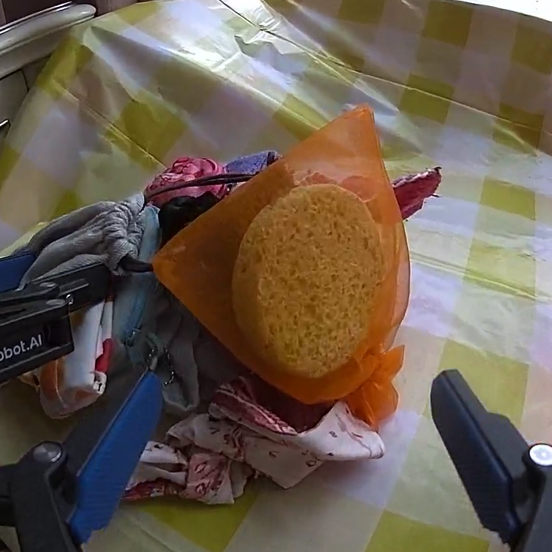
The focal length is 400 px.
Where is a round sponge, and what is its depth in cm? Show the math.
Position in the image: (311, 280)
Edge pixels: (280, 369), (334, 184)
Span in the image = √((334 − 280)² + (369 − 184)²) = 193 px
Physical span ≈ 7.4 cm
Distance = focal length × physical span ÷ span in the image = 400 × 7.4 ÷ 193 = 15.3 cm
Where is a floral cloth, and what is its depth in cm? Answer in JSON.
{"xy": [253, 443], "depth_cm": 16.0}
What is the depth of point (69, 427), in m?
0.190
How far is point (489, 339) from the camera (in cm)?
22.8
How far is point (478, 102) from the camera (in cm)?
40.9
